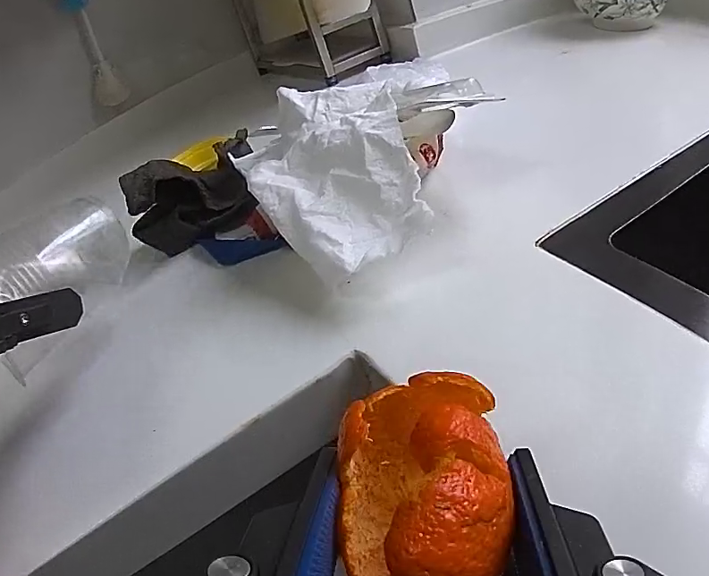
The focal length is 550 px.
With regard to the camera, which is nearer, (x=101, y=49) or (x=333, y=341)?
(x=333, y=341)

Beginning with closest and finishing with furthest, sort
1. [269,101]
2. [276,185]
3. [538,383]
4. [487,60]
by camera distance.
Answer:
[538,383] < [276,185] < [487,60] < [269,101]

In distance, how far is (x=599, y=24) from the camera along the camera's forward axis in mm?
498

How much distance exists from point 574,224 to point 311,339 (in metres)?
0.134

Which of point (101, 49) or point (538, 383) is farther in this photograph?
point (101, 49)

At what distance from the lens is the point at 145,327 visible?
290mm

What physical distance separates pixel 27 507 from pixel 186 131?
475 millimetres

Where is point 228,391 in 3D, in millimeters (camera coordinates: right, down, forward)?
(-54, 43, 228)

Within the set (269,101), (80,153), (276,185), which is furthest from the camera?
(80,153)

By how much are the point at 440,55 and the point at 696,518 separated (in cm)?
52.1

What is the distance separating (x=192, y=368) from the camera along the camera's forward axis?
0.818 feet

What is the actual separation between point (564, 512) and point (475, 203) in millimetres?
219

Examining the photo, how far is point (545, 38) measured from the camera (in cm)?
51.1

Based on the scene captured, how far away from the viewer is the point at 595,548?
75mm

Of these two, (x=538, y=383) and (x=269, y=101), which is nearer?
(x=538, y=383)

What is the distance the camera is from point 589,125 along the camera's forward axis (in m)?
0.325

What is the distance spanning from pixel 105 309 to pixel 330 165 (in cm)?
17.4

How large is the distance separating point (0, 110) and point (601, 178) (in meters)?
0.681

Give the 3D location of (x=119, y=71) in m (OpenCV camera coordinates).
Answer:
(-0.308, -0.282, 0.629)

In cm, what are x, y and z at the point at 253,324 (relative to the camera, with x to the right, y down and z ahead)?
(-4.8, 1.7, 26.0)

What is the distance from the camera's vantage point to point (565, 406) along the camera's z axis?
0.557 feet

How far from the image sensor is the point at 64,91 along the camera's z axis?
60.6 centimetres

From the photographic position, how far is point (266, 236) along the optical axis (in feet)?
0.996
